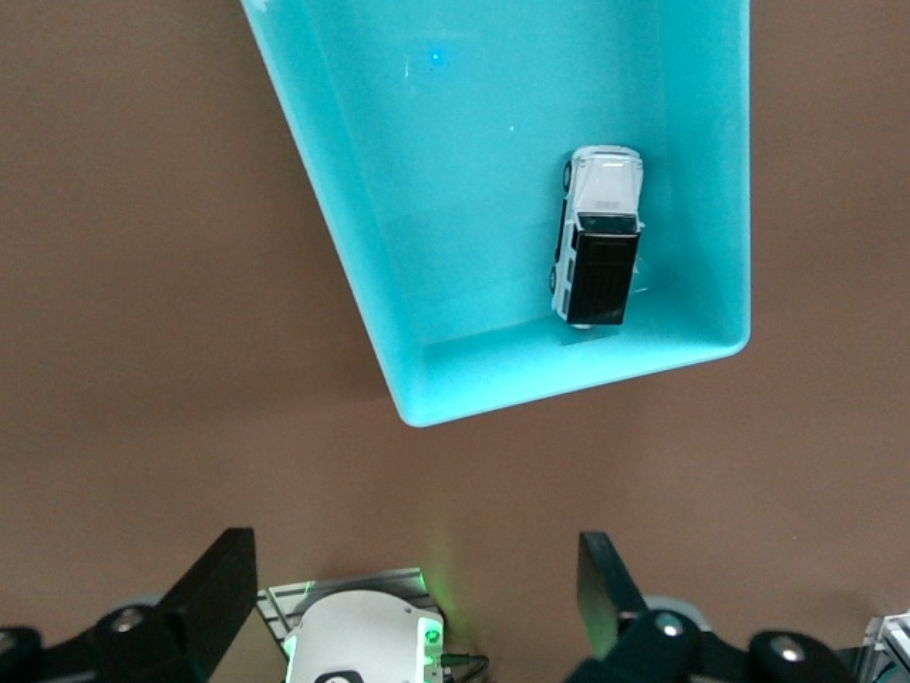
The left/right gap between the gripper fingers and the jeep toy at x=597, y=255 measures 11 cm right.
Measured along the approach axis, the fingertips are short of the jeep toy at x=597, y=255 by 23 cm.
In the wrist view, the vertical jog that puts the tool tip in line with the jeep toy at x=597, y=255 is 10 cm up.
